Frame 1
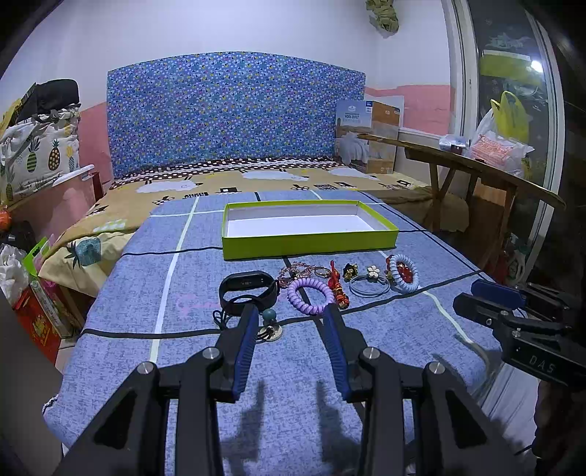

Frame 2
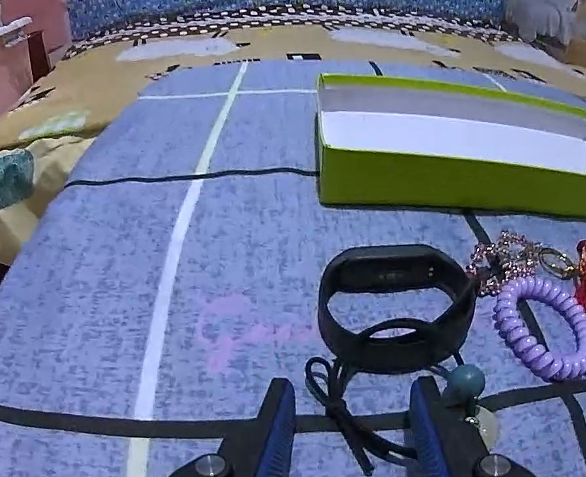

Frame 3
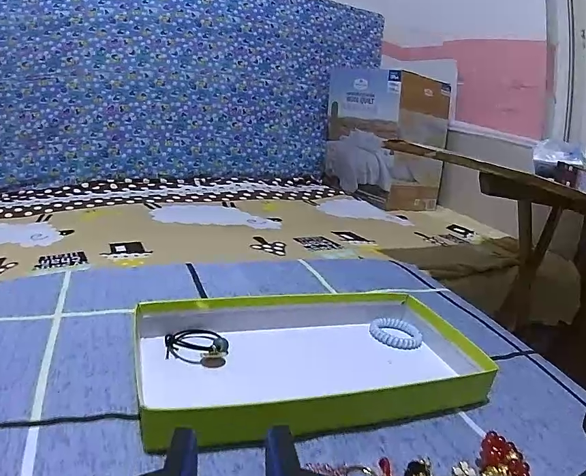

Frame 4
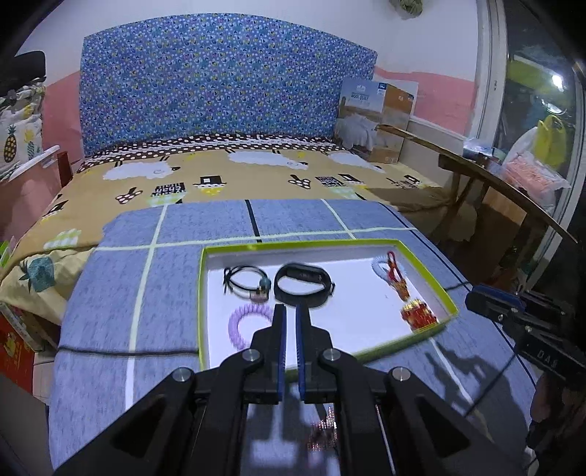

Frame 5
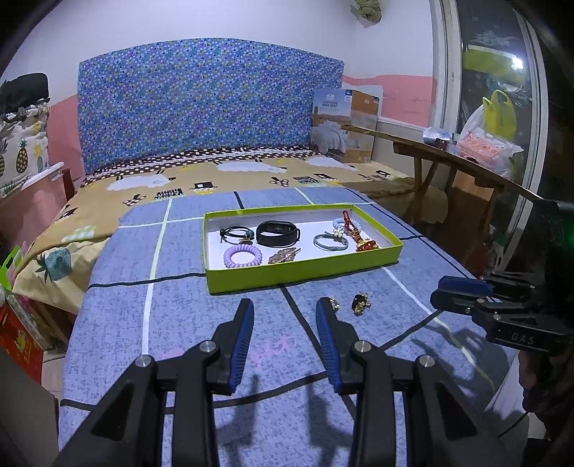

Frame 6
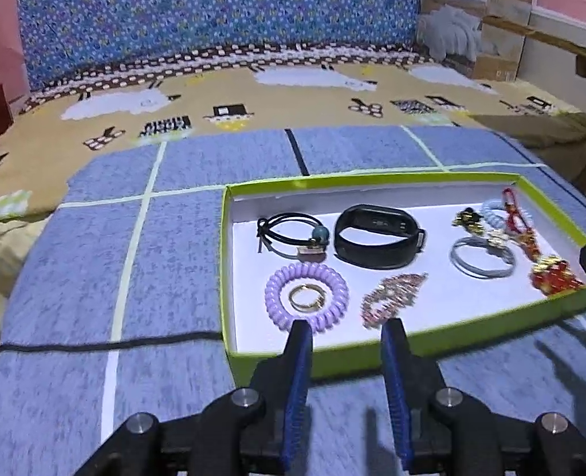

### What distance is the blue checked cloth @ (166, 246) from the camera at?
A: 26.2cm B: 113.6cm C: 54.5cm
A

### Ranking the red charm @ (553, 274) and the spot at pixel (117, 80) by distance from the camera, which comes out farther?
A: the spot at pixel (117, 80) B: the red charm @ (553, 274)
A

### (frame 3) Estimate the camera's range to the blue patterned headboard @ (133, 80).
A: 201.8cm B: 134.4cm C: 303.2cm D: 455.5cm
B

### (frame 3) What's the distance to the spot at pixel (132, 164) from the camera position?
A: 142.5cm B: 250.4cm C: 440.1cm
A

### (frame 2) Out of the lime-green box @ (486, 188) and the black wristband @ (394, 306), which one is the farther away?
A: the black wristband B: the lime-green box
B

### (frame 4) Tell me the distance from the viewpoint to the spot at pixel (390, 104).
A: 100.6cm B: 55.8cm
A

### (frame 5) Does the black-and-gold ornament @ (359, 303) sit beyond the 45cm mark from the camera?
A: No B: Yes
A

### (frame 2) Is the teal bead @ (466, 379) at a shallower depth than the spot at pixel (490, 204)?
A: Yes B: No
A

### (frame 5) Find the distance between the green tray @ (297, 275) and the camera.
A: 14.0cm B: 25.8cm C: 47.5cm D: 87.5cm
B

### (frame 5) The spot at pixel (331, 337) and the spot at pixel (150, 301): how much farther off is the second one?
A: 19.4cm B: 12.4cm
B

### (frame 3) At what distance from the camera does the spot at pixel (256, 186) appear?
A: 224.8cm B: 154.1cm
B

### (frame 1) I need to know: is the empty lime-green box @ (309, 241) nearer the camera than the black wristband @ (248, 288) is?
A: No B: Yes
A

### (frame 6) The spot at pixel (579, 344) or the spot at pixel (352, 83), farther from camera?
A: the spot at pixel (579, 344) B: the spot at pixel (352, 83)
B

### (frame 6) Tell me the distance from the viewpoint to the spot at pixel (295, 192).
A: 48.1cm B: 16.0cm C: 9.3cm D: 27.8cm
D

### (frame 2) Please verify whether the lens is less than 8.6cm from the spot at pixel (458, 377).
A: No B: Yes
A

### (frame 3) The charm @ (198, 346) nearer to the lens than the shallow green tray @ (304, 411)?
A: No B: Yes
A

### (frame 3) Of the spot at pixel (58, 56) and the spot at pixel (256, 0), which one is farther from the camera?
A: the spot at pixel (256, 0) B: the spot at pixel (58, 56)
A

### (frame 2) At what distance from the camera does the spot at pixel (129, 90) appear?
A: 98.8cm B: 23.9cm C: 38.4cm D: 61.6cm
D

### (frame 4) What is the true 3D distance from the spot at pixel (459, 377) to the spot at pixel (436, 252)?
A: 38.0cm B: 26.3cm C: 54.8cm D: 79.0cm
B

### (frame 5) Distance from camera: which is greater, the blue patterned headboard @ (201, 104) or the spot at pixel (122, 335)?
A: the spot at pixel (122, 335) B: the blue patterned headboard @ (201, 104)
B

